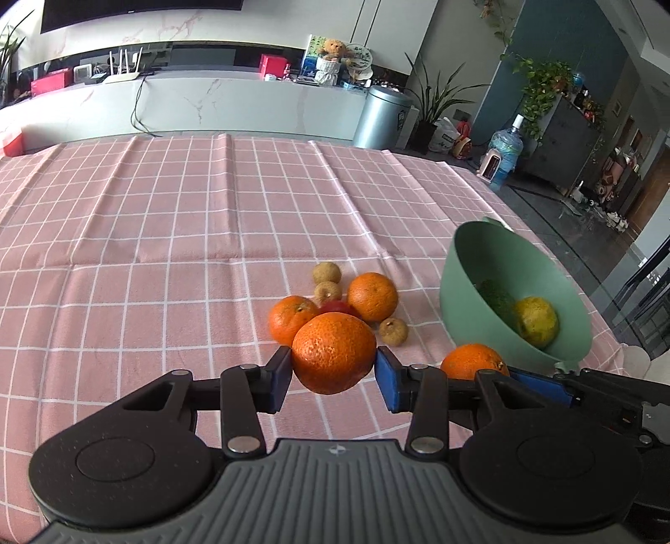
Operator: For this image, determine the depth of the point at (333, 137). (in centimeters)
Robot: 176.1 cm, roughly.
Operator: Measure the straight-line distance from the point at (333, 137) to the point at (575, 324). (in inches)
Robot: Looks like 69.3 in.
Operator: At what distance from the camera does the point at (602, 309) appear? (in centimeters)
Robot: The point at (602, 309) sits about 135.6 cm away.
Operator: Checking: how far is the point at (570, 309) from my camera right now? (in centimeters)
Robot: It's roughly 30.4 cm from the lens.
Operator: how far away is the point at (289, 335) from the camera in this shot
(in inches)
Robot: 9.2 in.
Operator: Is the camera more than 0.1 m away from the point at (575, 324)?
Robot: yes
